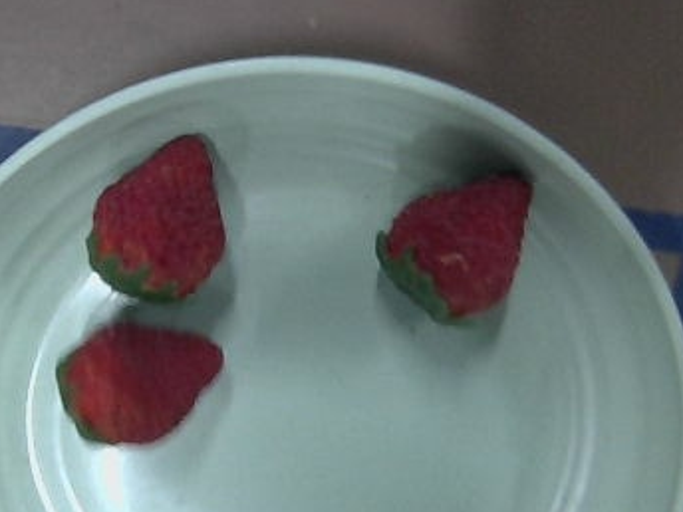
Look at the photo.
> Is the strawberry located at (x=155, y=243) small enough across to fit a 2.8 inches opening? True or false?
true
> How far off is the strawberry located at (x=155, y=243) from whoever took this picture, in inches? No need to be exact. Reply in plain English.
Somewhere near 8 inches.
